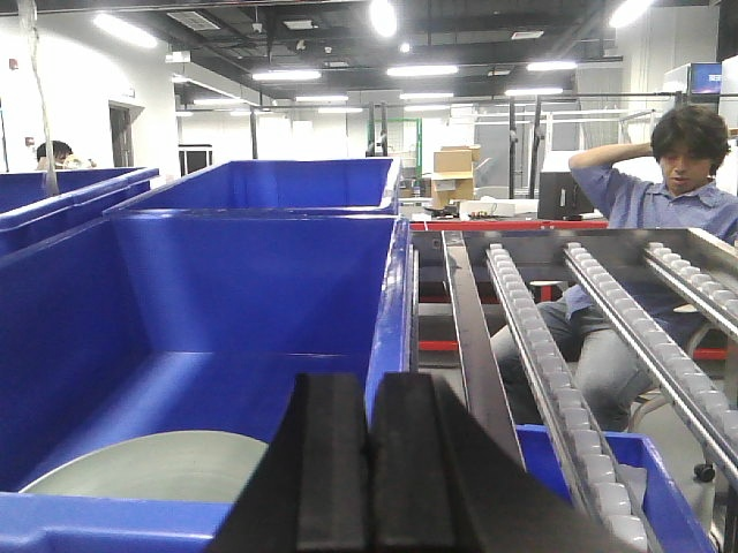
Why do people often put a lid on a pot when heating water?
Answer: A lid keeps heat and steam in, so the water boils sooner.
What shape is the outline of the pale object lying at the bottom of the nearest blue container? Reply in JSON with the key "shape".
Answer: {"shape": "round"}
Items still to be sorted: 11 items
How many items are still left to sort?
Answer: There are 11 items still left to sort.
I want the one farther from the camera, the seated person @ x=657, y=209 or the spot @ x=160, y=466.
Answer: the seated person
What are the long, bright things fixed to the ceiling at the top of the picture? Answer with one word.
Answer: lights
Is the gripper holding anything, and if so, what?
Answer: The gripper doesn't appear to be holding anything.
